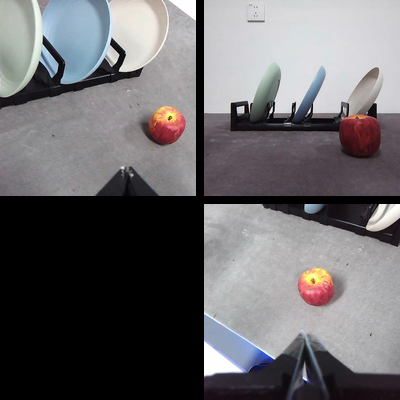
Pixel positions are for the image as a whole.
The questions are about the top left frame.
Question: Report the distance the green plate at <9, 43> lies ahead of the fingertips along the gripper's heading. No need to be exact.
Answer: Approximately 13in.

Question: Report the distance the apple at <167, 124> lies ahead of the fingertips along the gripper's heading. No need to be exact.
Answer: Approximately 12in.

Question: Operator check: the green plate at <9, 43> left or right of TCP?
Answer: Left, judging by the image.

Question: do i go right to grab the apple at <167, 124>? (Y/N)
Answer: Y

